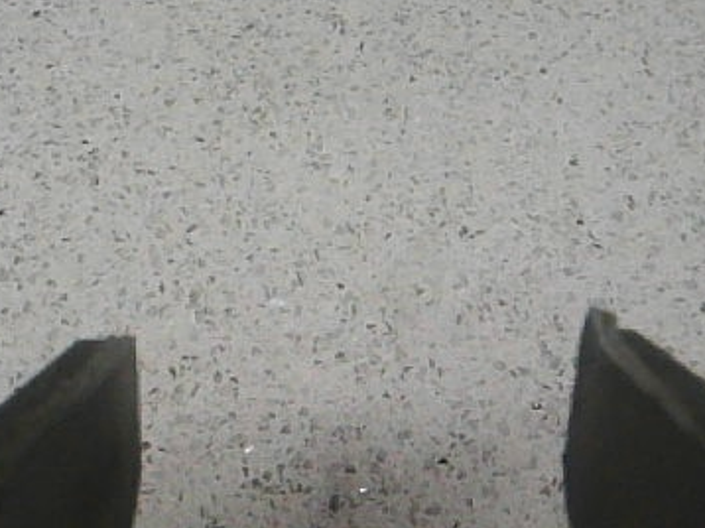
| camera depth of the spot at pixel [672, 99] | 29.4 centimetres |
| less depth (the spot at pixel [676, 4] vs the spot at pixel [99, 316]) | the spot at pixel [99, 316] |
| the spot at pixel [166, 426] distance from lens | 25.2 centimetres |
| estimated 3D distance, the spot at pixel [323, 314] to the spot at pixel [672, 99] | 12.7 centimetres |
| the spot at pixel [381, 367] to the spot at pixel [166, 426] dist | 5.7 centimetres |
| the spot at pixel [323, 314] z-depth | 26.5 centimetres |
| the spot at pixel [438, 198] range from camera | 27.9 centimetres |
